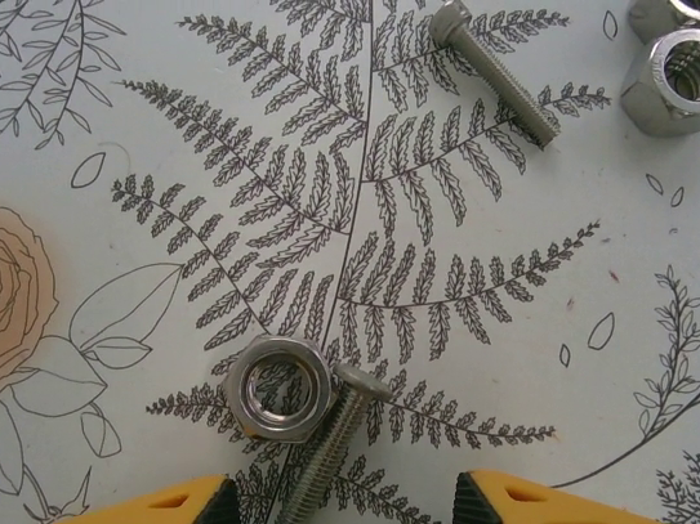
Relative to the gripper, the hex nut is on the left.
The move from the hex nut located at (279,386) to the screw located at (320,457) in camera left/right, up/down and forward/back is 0.8 cm right, 1.3 cm down and 0.3 cm back.
